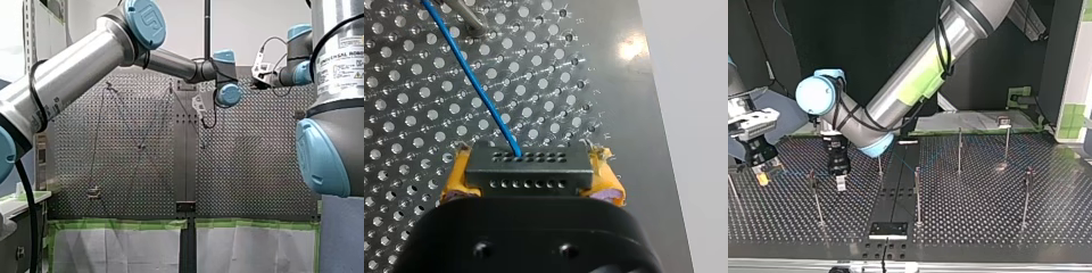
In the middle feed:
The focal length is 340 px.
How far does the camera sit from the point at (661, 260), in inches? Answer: Close to 13.0 inches.
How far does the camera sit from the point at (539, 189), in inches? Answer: Close to 4.5 inches.
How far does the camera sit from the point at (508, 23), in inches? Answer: Close to 11.2 inches.
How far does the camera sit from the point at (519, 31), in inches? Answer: Close to 11.3 inches.
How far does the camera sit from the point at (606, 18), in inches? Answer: Close to 11.4 inches.
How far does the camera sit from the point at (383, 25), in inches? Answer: Close to 11.0 inches.
